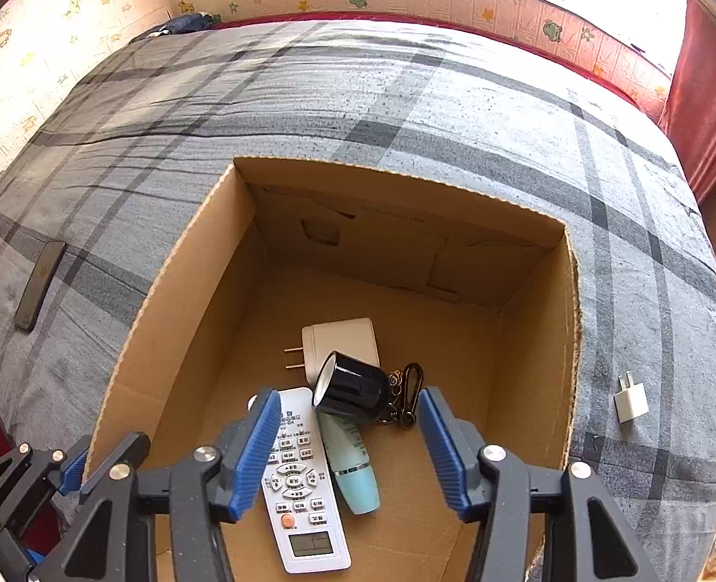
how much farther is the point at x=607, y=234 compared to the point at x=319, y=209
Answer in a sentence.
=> The point at x=607, y=234 sits deeper in the scene than the point at x=319, y=209, by 3.1 in.
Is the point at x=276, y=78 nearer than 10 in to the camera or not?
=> No
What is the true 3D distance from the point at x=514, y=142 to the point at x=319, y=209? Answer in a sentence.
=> Taking depth into account, the point at x=514, y=142 and the point at x=319, y=209 are 12.7 in apart.
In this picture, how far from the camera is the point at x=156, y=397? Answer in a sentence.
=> The image puts the point at x=156, y=397 at a depth of 5.4 in.
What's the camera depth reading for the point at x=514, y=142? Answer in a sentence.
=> The point at x=514, y=142 sits 13.9 in from the camera.
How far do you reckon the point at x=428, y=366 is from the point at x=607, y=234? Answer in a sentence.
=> Between the point at x=428, y=366 and the point at x=607, y=234, the distance is 11.4 in.
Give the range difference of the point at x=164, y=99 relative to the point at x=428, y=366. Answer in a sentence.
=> With the point at x=428, y=366 set to zero depth, the point at x=164, y=99 sits at 9.9 in.
